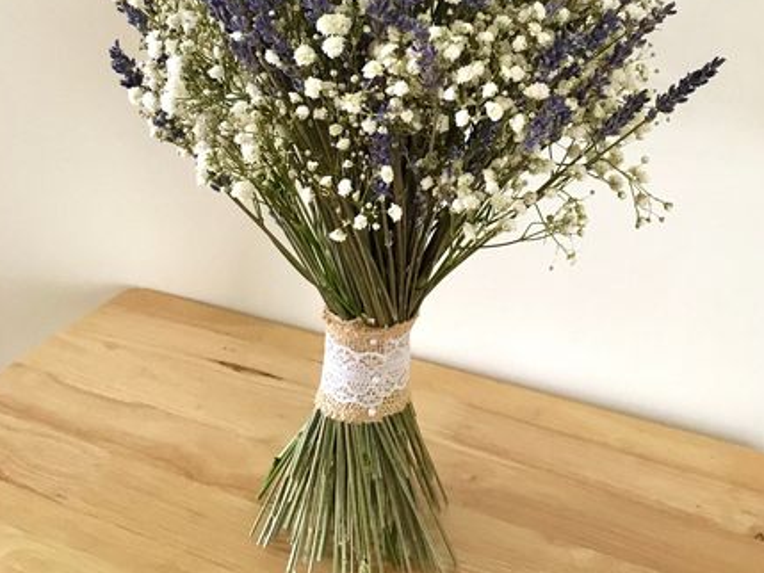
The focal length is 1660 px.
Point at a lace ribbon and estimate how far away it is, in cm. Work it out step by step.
Pixel: (364, 371)
Edges: (353, 420), (373, 328)
Size in the image = √((373 - 353)² + (420 - 328)²) = 94 px
Real size ≈ 4.6 cm
Distance from the camera = focal length × real size / size in the image = 1660 × 4.6 / 94 = 81.2 cm
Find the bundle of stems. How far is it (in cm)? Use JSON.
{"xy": [396, 56], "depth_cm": 70.1}
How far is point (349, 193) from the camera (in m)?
0.729
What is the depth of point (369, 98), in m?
0.713
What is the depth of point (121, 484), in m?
0.878
